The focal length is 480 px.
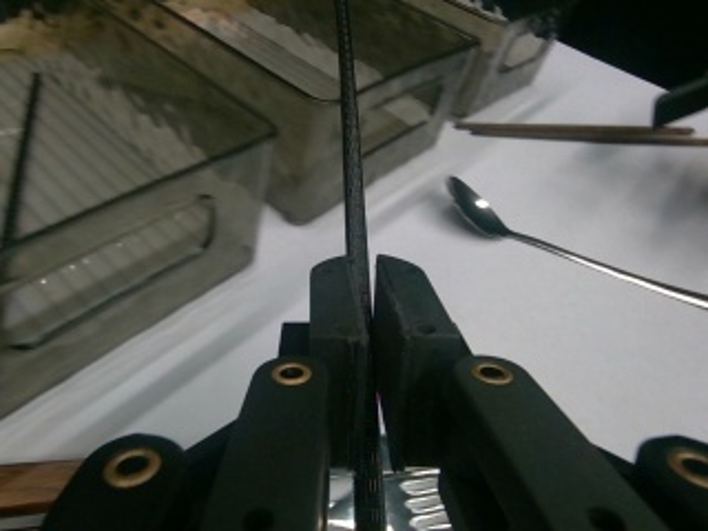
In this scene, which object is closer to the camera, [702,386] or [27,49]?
[702,386]

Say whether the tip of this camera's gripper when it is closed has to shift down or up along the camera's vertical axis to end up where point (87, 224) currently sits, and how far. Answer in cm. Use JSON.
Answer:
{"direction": "up", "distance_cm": 2.0}

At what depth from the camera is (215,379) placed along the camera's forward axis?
0.641ft

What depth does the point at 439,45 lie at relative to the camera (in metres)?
0.322

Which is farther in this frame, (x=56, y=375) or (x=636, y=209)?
(x=636, y=209)

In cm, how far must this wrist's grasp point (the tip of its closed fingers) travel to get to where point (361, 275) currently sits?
1.7

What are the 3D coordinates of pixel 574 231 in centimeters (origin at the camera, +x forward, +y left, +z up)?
(32.4, -14.3, 2.3)

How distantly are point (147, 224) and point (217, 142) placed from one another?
0.074 m

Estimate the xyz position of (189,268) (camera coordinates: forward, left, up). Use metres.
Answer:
(0.196, 0.069, -0.001)

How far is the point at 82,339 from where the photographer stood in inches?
6.71

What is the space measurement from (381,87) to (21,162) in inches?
7.75

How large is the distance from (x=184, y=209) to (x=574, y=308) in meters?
0.215

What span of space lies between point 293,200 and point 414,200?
0.088 m

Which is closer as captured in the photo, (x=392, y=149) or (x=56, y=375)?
(x=56, y=375)

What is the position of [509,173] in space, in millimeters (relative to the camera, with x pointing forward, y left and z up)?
(355, -112, 66)

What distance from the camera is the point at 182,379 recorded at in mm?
192

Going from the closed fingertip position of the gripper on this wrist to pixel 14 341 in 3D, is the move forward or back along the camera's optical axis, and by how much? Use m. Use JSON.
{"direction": "forward", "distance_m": 0.030}

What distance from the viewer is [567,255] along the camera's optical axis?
0.306 m

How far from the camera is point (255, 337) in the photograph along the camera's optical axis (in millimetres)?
213

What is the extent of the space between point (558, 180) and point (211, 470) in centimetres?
35.8

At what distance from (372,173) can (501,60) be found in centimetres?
15.8

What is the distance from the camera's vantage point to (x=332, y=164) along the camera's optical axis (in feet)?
0.819

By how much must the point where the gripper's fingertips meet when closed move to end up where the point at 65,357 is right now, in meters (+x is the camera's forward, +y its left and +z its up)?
(0.055, 0.107, -0.026)

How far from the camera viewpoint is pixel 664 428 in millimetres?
235

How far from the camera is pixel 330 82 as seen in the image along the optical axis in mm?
383

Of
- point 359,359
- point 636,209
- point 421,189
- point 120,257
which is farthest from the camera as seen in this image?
point 636,209

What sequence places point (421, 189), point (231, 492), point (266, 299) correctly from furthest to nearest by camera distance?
point (421, 189) > point (266, 299) > point (231, 492)
